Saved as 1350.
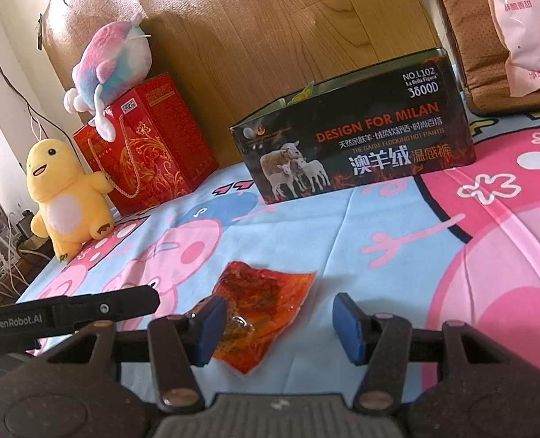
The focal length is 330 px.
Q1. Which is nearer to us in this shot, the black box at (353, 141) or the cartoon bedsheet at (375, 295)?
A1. cartoon bedsheet

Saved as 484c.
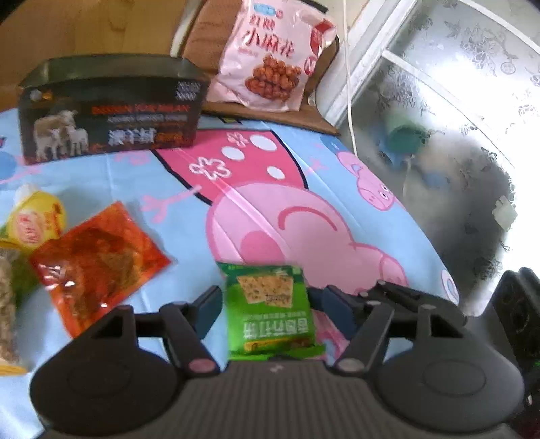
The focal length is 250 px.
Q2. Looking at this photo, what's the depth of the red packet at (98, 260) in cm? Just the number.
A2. 13

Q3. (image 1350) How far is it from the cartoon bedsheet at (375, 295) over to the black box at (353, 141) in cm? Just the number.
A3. 13

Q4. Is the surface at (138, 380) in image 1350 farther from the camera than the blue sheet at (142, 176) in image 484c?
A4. No

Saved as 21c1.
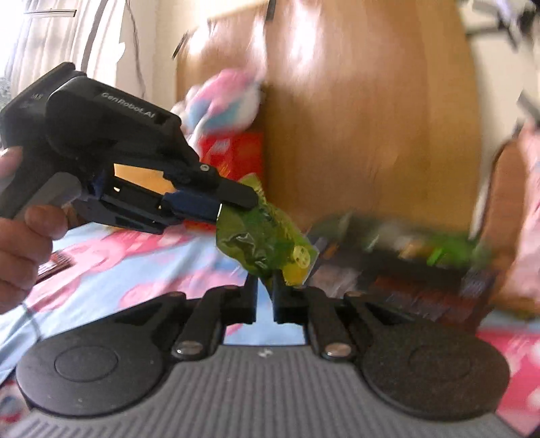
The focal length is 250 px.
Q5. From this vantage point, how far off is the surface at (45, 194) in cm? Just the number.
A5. 10

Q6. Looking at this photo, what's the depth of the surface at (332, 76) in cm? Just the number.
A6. 39

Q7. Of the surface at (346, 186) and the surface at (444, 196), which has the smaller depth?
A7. surface at (444, 196)

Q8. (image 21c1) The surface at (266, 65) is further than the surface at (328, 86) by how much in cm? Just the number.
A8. 7

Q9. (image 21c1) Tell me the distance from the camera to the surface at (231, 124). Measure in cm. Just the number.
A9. 44

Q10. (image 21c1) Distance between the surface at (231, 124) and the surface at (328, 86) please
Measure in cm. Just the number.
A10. 19

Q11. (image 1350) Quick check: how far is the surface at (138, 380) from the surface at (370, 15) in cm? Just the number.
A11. 46

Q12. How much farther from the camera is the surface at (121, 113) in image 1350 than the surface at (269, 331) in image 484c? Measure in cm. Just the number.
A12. 32

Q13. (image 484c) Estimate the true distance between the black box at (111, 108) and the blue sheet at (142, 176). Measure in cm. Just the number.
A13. 7

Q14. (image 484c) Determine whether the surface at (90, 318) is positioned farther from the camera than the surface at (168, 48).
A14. No

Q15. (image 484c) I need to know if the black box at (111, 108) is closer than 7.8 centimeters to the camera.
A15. No

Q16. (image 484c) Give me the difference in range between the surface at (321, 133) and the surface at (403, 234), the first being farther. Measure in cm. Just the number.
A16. 13

